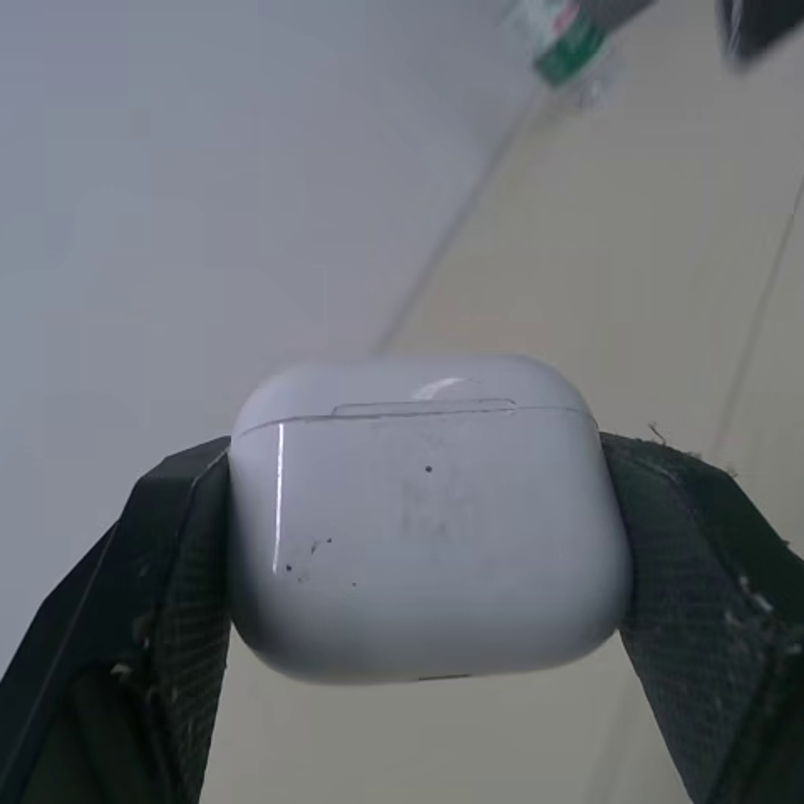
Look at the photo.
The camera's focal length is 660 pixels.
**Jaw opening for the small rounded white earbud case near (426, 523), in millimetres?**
50 mm

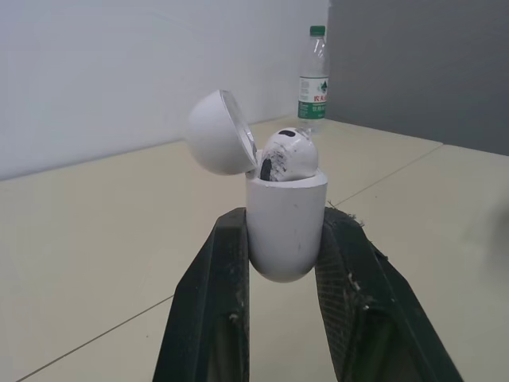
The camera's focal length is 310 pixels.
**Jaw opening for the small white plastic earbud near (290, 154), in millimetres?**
14 mm

